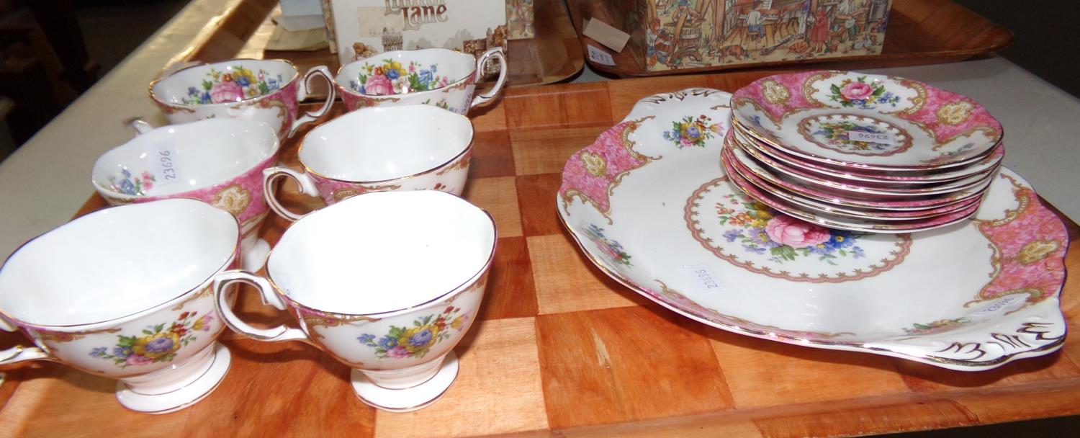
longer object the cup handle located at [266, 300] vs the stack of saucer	the stack of saucer
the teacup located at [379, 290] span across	10.1 cm
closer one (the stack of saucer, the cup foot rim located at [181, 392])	the cup foot rim
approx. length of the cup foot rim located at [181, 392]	5.1 cm
